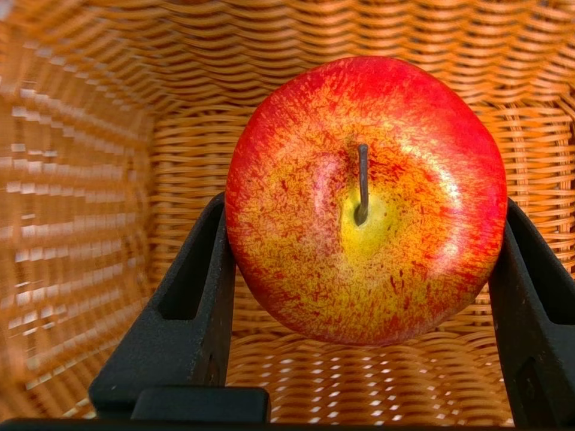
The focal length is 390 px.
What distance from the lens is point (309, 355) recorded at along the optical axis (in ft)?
0.61

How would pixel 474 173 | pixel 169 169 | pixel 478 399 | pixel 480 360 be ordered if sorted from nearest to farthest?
pixel 474 173, pixel 478 399, pixel 480 360, pixel 169 169

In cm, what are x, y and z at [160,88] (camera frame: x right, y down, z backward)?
(-6.2, -6.3, -19.8)

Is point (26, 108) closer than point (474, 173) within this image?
No

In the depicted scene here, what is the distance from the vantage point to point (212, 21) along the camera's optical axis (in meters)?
0.16

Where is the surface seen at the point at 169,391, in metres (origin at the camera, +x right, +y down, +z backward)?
(-0.019, 0.028, -0.064)

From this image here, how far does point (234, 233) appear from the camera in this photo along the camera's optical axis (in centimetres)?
9.8

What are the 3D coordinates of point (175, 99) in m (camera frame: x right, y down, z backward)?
(-0.057, -0.060, -0.207)

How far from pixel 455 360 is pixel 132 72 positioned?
0.20 m

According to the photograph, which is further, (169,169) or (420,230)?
(169,169)

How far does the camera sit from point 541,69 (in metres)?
0.18

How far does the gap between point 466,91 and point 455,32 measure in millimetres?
40

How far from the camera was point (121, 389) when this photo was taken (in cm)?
6.8

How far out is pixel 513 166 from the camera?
0.19 meters

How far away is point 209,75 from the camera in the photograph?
19.4cm

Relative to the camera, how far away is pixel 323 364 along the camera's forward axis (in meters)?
0.18

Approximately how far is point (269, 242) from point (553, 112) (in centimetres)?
18.6

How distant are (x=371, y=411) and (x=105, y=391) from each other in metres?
0.12

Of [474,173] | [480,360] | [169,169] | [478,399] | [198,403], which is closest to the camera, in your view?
[198,403]

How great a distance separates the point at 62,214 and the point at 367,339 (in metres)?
0.14

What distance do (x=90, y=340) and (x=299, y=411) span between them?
3.75 inches

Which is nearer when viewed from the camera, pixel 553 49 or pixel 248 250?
pixel 248 250

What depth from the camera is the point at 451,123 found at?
0.280ft
